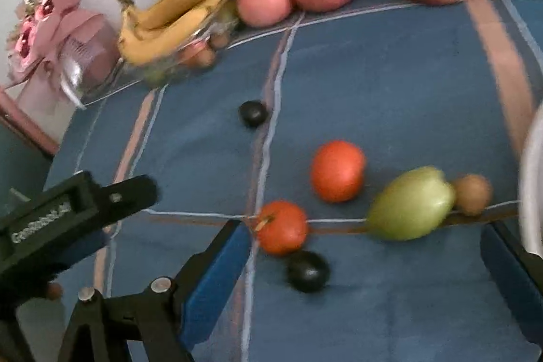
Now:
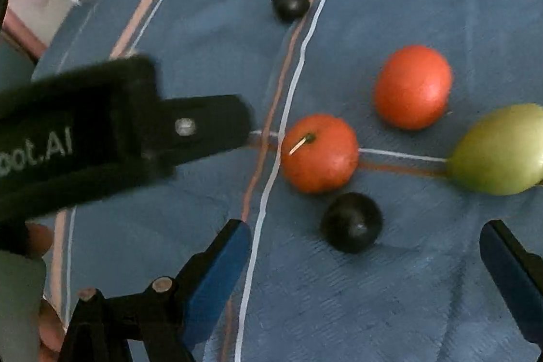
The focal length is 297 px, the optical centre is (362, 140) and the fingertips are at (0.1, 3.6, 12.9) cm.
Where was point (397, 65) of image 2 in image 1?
[322, 157]
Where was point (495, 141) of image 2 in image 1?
[391, 202]
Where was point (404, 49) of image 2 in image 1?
[326, 144]
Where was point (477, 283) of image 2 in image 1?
[405, 306]
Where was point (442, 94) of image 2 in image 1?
[356, 172]
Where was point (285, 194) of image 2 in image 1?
[262, 257]
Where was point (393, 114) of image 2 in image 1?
[323, 193]
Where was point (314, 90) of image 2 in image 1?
[277, 179]
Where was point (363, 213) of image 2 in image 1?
[313, 264]
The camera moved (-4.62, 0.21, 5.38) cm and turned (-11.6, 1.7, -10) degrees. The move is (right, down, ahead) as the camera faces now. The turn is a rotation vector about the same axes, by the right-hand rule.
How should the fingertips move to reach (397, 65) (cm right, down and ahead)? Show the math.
Match in image 1: (322, 157)
Lens distortion: small
Corrected for the turn = (322, 157) rotated by (11.6, -1.7, 10) degrees = (315, 89)
Shift in x = 315 - 397 = -82 px
Pixels from centre = 315 - 362 = -47 px
Depth = (focal length * move right - pixels from centre * move ahead) / shift = (297 * (-4.62) - (-47) * 5.38) / (-82) = (-1372.14 - (-252.86)) / (-82) = -1119.28 / (-82) = 13.6 cm
Right of the camera = (x - centre x) * depth / focal length = (397 - 362) * 13.6 / 297 = 1.6 cm
Down from the camera = (y - centre y) * depth / focal length = (65 - 140) * 13.6 / 297 = -3.4 cm
From the fingertips = (right, down, depth) - fingertips = (1.6, -3.4, 13.6) - (0.1, 3.6, 12.9) = (1.5, -7.0, 0.7) cm
Between the fingers? no
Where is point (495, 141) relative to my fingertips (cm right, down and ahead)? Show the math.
Match in image 1: (391, 202)
Lens distortion: too large to triangulate
Depth by eye: about 11.2 cm
Right of the camera: about 5.4 cm
Down from the camera: about 0.0 cm
From the fingertips = (right, down, depth) - fingertips = (5.4, 0.0, 11.2) - (0.1, 3.6, 12.9) = (5.3, -3.6, -1.7) cm
Between the fingers? no
